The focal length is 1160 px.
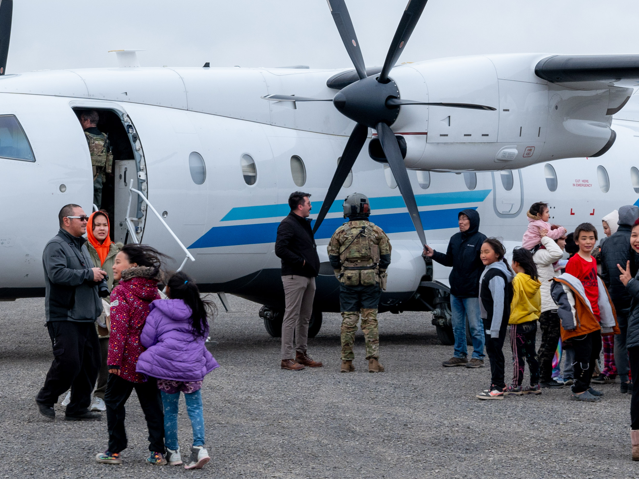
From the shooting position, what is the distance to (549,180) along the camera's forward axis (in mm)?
17083

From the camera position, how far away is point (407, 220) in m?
15.6

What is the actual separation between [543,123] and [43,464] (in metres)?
9.14

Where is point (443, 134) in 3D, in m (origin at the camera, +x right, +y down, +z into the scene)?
(1.57, -1.32, 14.44)

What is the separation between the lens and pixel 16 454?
7956 millimetres

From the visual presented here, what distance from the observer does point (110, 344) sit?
7.65 m

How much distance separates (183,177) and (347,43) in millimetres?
2899

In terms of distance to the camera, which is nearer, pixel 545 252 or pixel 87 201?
pixel 545 252

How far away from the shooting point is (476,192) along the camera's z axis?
1633 cm

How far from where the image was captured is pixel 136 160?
13.2 meters

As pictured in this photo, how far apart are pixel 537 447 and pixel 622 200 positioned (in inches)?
412

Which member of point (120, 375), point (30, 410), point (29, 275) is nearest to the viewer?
point (120, 375)

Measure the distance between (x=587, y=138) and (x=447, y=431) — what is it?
768cm

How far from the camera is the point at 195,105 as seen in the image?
14164 millimetres

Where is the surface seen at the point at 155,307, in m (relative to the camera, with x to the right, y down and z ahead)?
(-1.04, 0.43, 7.53)

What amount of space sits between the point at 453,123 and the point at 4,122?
537 centimetres

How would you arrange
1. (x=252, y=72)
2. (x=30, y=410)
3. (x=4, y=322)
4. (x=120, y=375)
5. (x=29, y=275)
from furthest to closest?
(x=4, y=322), (x=252, y=72), (x=29, y=275), (x=30, y=410), (x=120, y=375)

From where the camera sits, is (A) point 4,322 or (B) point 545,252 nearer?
(B) point 545,252

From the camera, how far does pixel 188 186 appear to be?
530 inches

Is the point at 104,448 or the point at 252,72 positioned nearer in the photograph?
the point at 104,448

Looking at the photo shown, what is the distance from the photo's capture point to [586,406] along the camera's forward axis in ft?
32.6

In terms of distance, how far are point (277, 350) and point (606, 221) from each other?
4328 millimetres

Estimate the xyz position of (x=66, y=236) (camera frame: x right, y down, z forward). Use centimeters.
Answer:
(-191, -3, 895)
